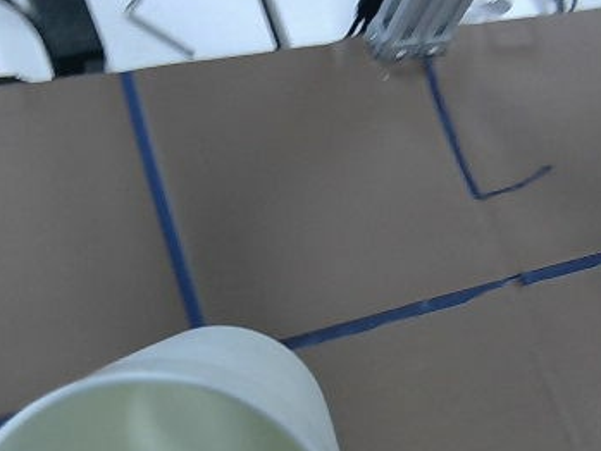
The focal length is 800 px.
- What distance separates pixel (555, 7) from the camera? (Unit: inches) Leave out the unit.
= 34.4
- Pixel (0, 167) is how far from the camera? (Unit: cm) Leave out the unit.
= 55.3
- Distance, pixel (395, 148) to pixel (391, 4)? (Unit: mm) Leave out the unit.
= 112
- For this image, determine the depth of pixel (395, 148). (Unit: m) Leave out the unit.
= 0.644
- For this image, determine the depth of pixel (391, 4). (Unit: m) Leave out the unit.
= 0.631
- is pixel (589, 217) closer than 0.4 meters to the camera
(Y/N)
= N
